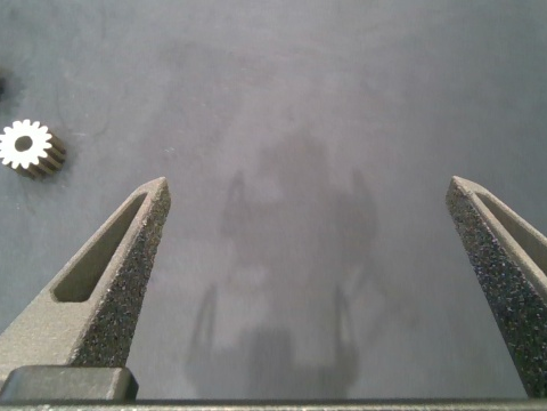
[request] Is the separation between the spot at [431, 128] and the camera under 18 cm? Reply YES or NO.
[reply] NO.
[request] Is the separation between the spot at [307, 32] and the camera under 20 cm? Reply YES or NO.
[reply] NO.
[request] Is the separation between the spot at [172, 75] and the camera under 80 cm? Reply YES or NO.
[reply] YES.
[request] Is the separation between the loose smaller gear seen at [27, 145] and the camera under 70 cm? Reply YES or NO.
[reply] YES.
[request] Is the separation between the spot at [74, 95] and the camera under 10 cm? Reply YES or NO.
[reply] NO.
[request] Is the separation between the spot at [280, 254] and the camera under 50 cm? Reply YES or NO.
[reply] YES.
